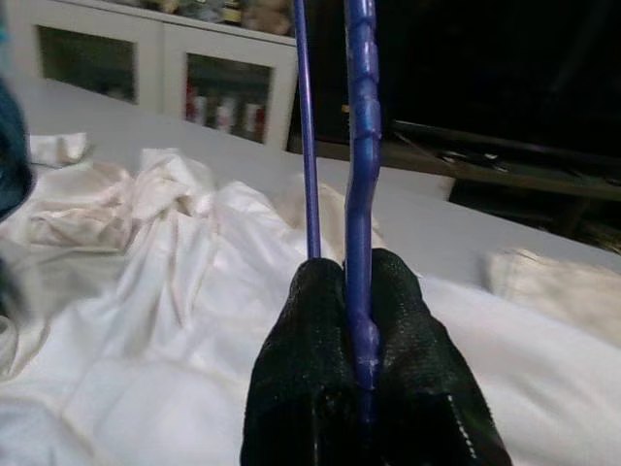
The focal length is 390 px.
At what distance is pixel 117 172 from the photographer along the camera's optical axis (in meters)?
0.41

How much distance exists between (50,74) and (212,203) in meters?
0.98

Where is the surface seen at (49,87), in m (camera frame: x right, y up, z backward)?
(-0.557, 0.305, -0.843)

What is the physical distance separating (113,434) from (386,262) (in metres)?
0.14

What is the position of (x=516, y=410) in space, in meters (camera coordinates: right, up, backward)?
(0.078, -0.068, -0.147)

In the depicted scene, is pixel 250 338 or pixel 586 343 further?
pixel 250 338

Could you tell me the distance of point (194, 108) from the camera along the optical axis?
1192 mm

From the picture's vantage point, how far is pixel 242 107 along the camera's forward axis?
47.33 inches

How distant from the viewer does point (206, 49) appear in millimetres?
1074

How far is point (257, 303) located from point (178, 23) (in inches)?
40.82

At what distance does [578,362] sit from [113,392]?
19.5 cm

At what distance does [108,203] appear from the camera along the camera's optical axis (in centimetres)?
38.0

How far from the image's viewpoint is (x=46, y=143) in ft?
1.67

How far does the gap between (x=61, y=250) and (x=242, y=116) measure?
0.98 metres

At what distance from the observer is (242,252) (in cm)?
32.6

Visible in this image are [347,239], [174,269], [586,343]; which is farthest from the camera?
[174,269]

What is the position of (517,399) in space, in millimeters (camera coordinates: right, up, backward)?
(80, -65, -149)

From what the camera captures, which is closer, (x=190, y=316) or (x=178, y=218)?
(x=190, y=316)

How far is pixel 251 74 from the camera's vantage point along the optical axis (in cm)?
113.6

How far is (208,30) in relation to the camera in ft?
3.45

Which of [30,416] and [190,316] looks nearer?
[30,416]

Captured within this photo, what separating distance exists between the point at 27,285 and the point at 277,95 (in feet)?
3.22

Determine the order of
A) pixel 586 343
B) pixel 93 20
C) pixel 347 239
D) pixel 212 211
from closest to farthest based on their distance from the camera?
pixel 347 239, pixel 586 343, pixel 212 211, pixel 93 20
